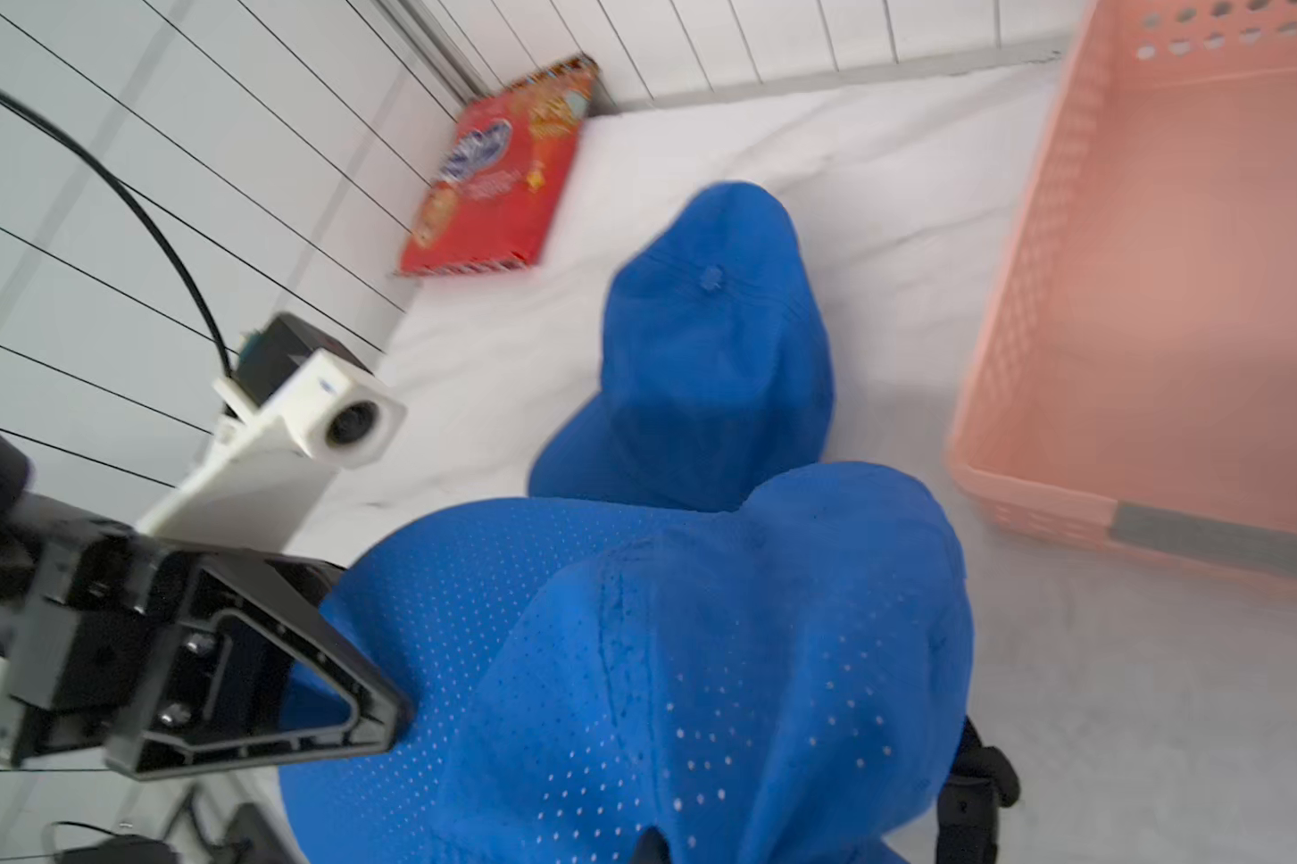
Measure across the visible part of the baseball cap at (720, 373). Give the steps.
True span ≈ 15.1 cm
Opposite edges: (602, 323), (829, 420)
Span in the image = √((829 − 602)² + (420 − 323)²) = 247 px
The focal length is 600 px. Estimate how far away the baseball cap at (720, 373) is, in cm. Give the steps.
Distance = focal length × true span / span in the image = 600 × 15.1 / 247 = 36.7 cm
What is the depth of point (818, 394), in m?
0.35
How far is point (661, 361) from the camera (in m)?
0.35
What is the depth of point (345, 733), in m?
0.17
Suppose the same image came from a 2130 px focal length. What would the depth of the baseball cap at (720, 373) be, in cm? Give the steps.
Distance = focal length × true span / span in the image = 2130 × 15.1 / 247 = 130.2 cm
